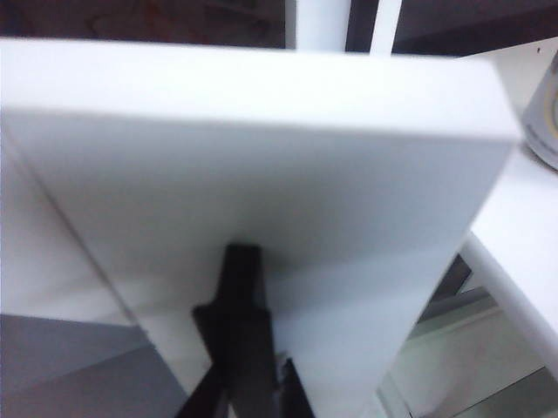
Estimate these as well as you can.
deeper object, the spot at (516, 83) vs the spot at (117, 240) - the spot at (516, 83)
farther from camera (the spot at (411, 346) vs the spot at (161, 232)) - the spot at (411, 346)
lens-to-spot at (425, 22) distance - 0.260m
